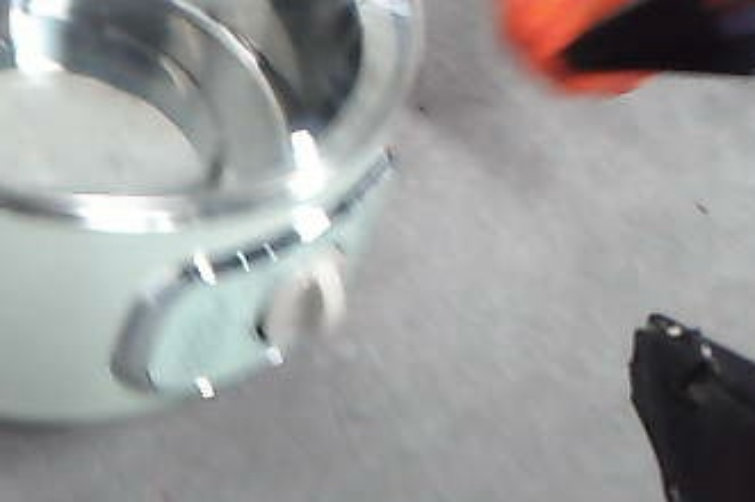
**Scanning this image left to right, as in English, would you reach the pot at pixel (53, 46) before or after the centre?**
before

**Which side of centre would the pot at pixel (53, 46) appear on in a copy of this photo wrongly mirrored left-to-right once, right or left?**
right

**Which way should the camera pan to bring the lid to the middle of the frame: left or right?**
left

